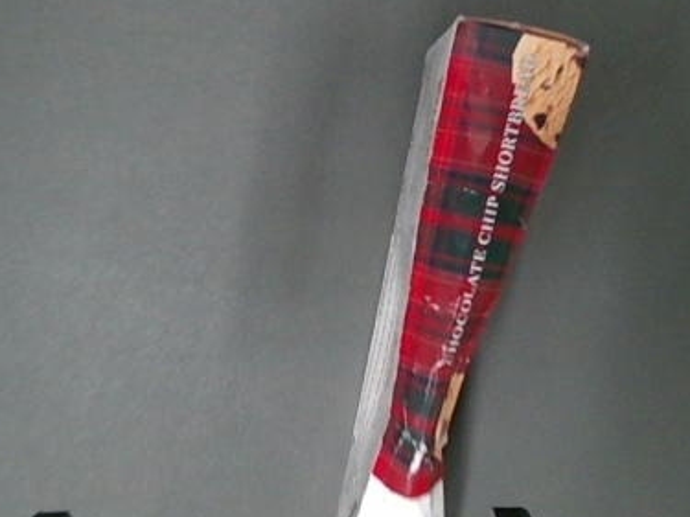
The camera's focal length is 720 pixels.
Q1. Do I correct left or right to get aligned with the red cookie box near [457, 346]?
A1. right

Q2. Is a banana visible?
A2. nope

